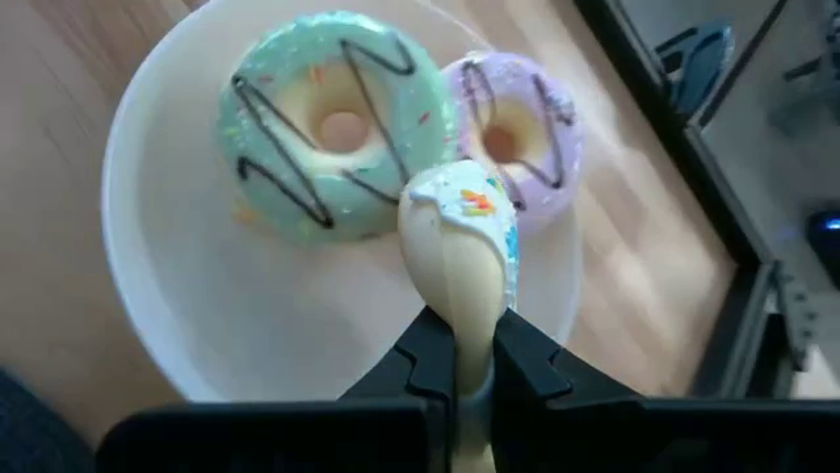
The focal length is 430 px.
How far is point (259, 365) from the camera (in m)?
0.142
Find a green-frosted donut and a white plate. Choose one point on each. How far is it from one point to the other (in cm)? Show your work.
Green-frosted donut: at (328, 132), depth ~ 14.5 cm
White plate: at (171, 315), depth ~ 12.8 cm
Difference in the image plane ~ 7.4 cm
Depth difference = 14.5 - 12.8 = 1.7 cm
Straight-line distance = sqrt(difference in the image plane**2 + depth difference**2) = sqrt(7.4**2 + 1.7**2) = 7.6 cm
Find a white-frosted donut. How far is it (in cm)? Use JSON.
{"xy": [457, 243], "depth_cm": 8.7}
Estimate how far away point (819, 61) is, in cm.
288.4
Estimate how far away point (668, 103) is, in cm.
30.3
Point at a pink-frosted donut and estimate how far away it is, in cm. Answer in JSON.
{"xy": [519, 132], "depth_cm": 19.0}
